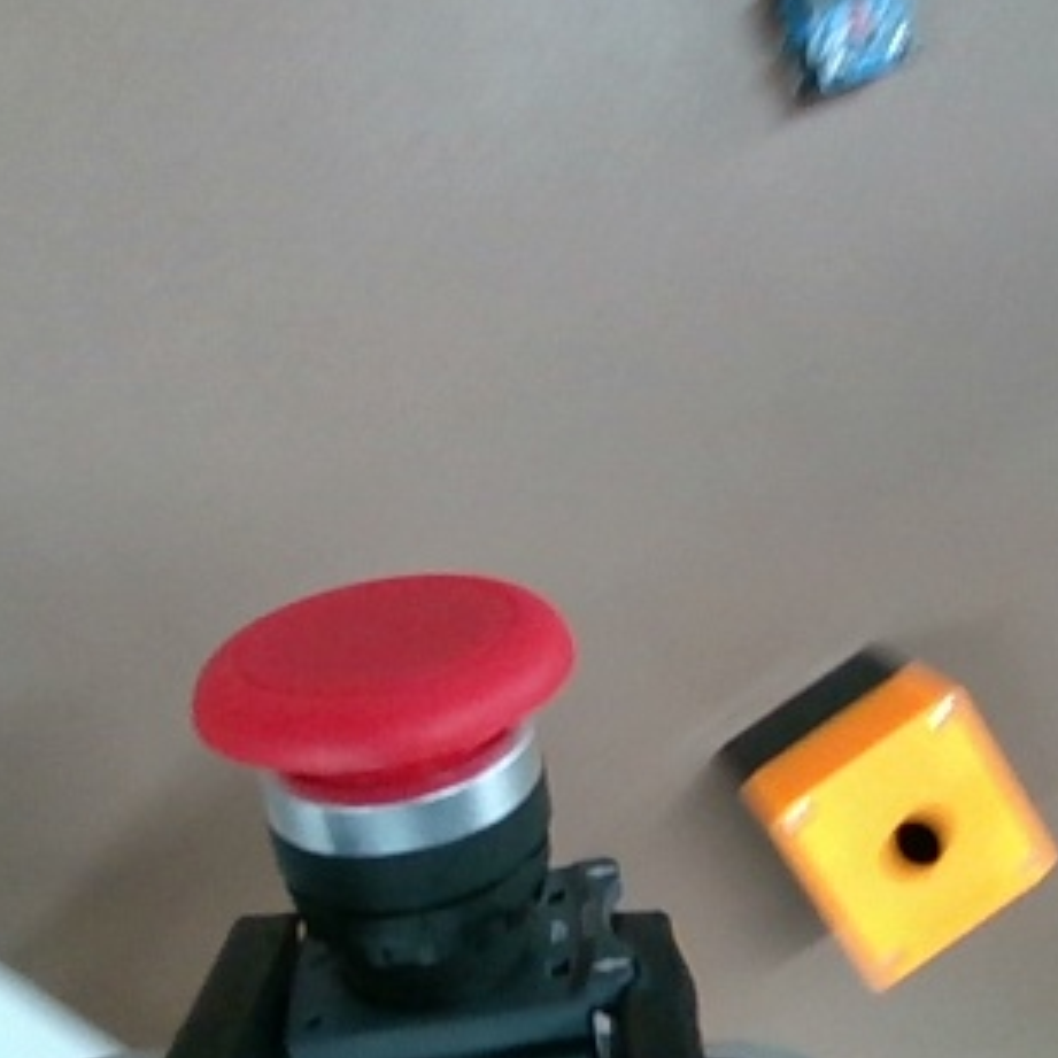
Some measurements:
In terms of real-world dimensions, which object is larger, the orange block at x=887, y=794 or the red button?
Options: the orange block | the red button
the orange block

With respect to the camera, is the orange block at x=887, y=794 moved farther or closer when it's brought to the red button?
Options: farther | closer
closer

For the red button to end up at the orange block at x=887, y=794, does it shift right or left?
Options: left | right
right

